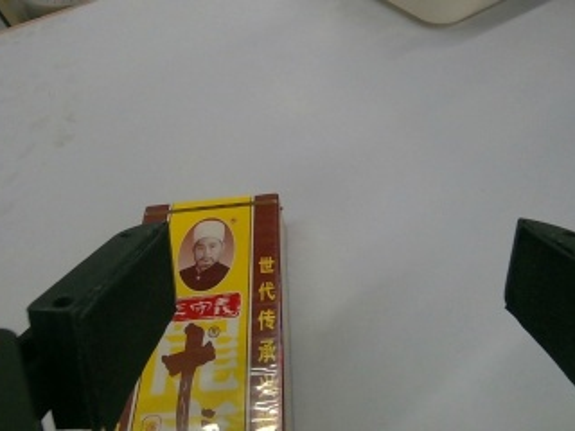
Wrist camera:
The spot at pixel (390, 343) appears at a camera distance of 14.7 centimeters.
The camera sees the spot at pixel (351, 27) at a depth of 28.7 centimeters.
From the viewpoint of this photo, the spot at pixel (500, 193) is 18.3 centimeters away.
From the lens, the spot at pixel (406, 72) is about 24.7 centimeters away.
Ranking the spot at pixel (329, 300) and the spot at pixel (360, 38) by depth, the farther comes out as the spot at pixel (360, 38).
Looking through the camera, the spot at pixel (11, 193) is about 22.1 centimeters away.
